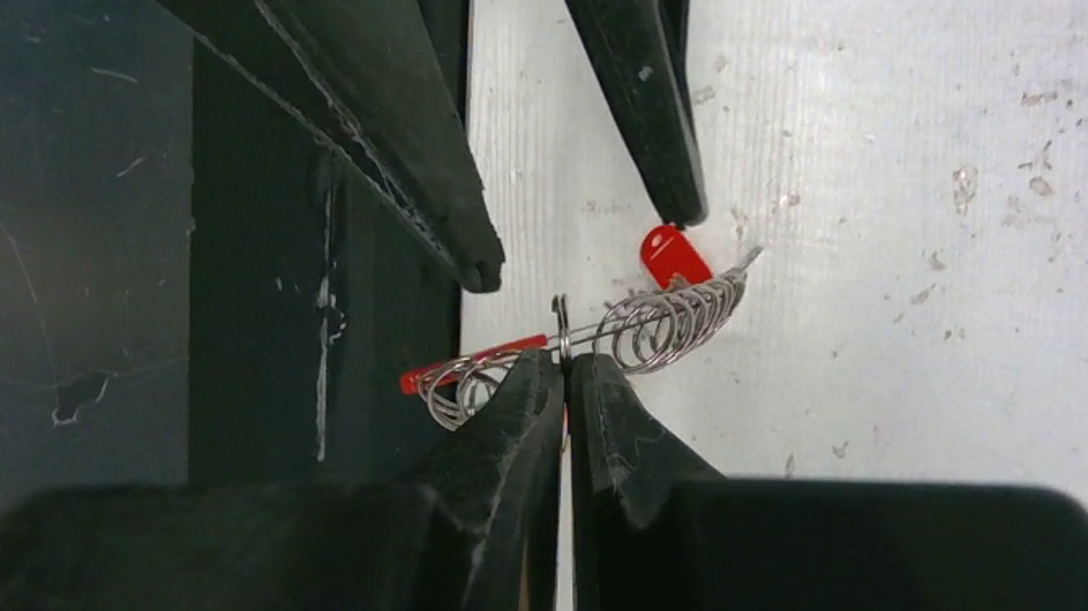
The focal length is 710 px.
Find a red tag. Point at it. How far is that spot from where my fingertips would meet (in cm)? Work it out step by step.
Where the fingertips would meet: pixel (565, 362), depth ≈ 14.9 cm
Red tag: pixel (668, 253), depth ≈ 32.1 cm
Forward = object depth − fingertip depth = 32.1 − 14.9 = 17.2 cm
Right of the fingertips ≈ 4.3 cm
Down from the fingertips ≈ -2.8 cm
Total distance = √(forward² + right² + down²) = √(17.2² + 4.3² + (-2.8)²) = 17.9 cm
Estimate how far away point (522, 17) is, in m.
0.327
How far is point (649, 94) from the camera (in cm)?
10.3
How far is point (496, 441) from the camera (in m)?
0.091
